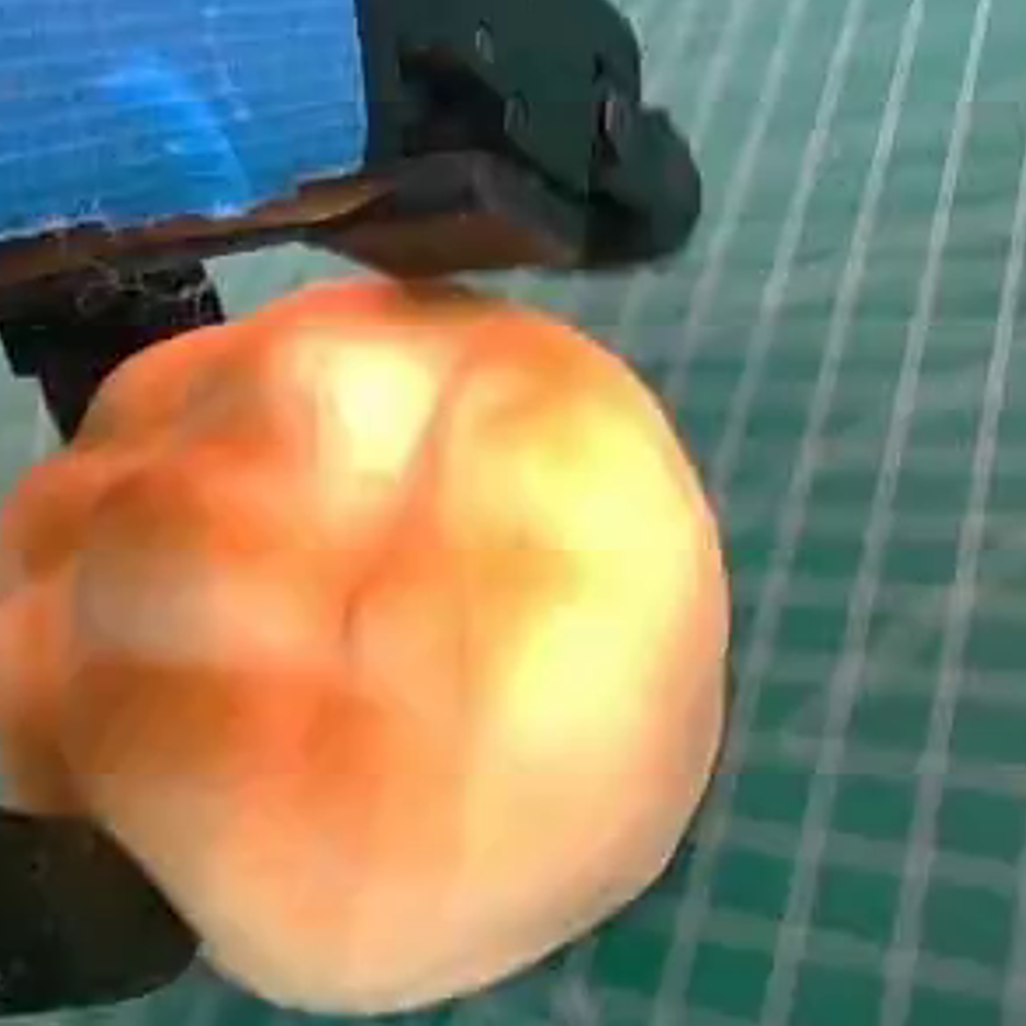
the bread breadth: 2.6 inches.
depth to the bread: 4.5 inches.
